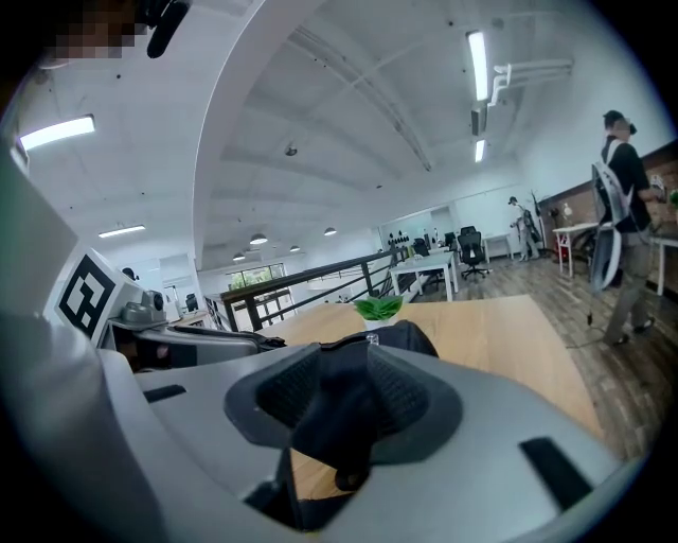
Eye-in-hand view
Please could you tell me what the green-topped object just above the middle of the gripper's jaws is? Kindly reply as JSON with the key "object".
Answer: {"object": "small potted plant"}
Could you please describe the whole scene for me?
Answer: A wide fisheye view shows a bright, open office with white walls and ceiling, strip lights, desks, black office chairs and a dark wood-look floor. In the foreground, a grey gripper with dark jaws is held over a wooden table, with a green plant in a white pot just beyond it. A person in a cap and dark top stands at the right, and another figure can be seen further back.
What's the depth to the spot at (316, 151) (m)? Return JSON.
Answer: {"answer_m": 3.20}
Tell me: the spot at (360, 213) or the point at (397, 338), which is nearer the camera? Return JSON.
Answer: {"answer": "point at (397, 338)"}
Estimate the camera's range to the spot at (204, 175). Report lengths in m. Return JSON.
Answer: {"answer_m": 1.12}
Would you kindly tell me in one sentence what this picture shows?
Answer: It shows a gripper's fisheye view over a wooden table in a bright office, with people standing in the background.
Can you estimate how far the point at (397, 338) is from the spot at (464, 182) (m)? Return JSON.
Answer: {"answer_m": 6.06}
